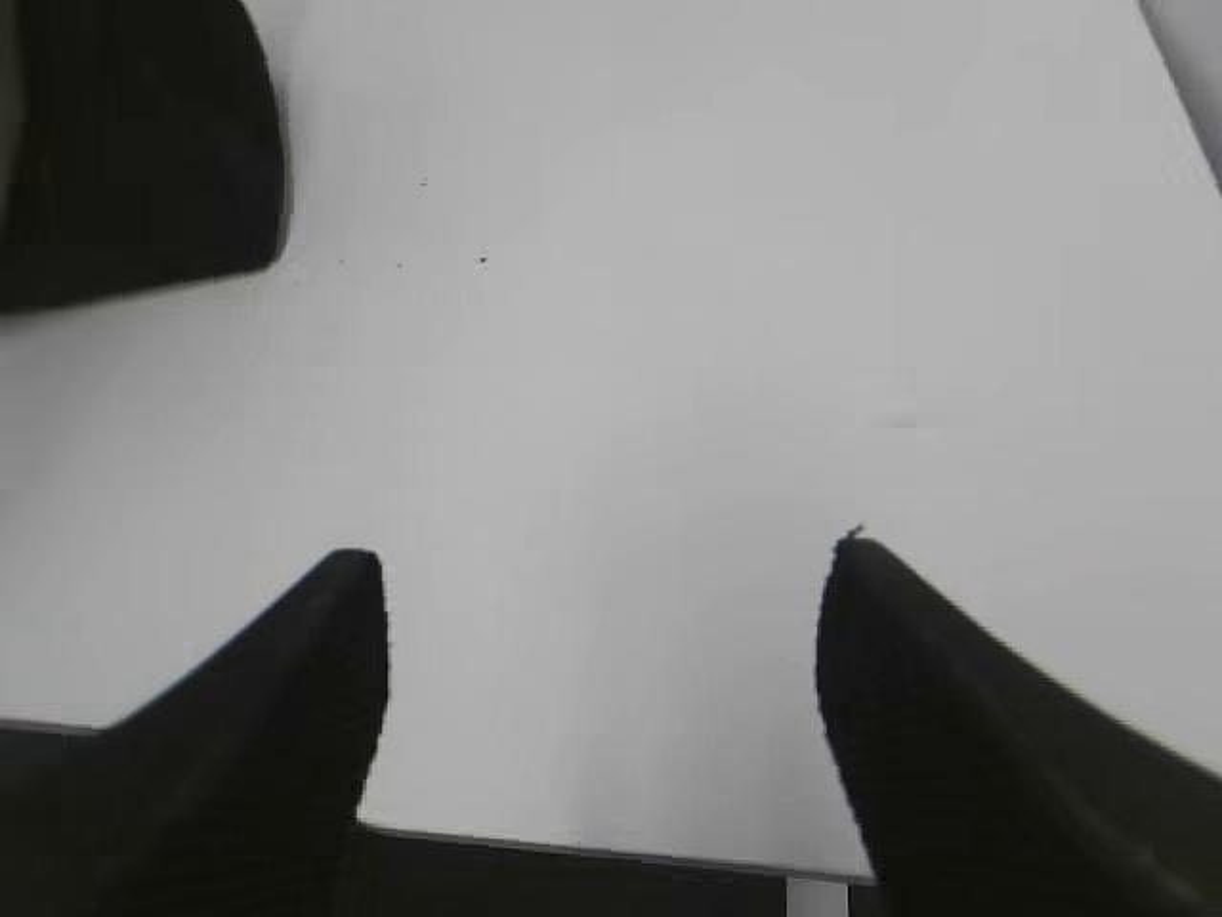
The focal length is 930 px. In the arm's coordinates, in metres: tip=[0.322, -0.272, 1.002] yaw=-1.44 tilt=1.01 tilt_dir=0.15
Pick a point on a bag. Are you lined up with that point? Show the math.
Bag: at (115, 155)
Where the gripper would land if lowered vertically: (620, 888)
Gap right in the picture ≈ -0.211 m
Gap up in the picture ≈ 0.281 m
Picture right, in the arm's axes = (cos(yaw), sin(yaw)) = (cos(-1.44), sin(-1.44)) = (0.130, -0.991)
Picture up, in the arm's axes = (-sin(yaw), cos(yaw)) = (0.991, 0.130)
Move = gap right × picture right + gap up × picture up = -0.211 × (0.130, -0.991) + 0.281 × (0.991, 0.130) = (0.251, 0.246) m
Target = tip + move = (0.322, -0.272) + (0.251, 0.246) = (0.573, -0.026) m
Distance to move = √(0.251² + 0.246²) = 0.351 m
Lined up (within 0.02 m)? 0.351 ≥ 0.02, so no
